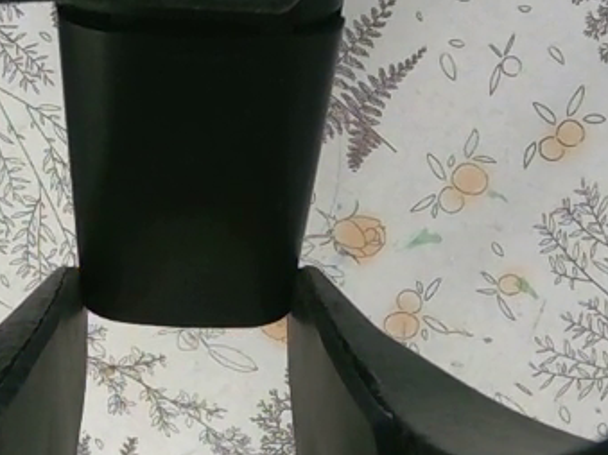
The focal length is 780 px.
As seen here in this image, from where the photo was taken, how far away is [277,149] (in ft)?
0.38

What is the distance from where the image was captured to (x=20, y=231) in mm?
294

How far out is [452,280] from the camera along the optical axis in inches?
11.78

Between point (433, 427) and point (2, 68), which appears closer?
point (433, 427)

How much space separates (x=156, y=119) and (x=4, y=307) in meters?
0.23

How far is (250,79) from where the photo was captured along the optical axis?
105 mm

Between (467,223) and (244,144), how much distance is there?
19.2 cm

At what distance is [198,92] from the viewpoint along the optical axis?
10.6cm

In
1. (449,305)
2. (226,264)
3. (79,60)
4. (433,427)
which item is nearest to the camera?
(433,427)

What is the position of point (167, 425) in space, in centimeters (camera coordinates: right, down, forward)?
(-5.7, 8.1, 31.8)

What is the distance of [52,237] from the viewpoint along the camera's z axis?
0.29 metres

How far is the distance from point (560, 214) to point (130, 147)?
214 mm

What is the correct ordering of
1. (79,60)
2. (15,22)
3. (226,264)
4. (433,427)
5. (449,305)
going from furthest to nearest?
(449,305) → (15,22) → (226,264) → (79,60) → (433,427)

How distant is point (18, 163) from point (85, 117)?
0.19m

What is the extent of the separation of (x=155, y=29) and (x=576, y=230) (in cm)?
22.8

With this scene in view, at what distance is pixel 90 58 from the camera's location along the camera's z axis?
4.02 inches

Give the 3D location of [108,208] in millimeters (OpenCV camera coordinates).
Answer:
(-31, -3, 119)

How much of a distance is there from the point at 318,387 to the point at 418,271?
201 millimetres

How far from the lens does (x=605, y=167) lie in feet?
0.94

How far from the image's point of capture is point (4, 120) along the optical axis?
281 mm

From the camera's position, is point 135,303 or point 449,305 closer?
point 135,303

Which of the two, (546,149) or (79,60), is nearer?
(79,60)

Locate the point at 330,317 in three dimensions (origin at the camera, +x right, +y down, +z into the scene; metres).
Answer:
(0.003, 0.013, 0.114)
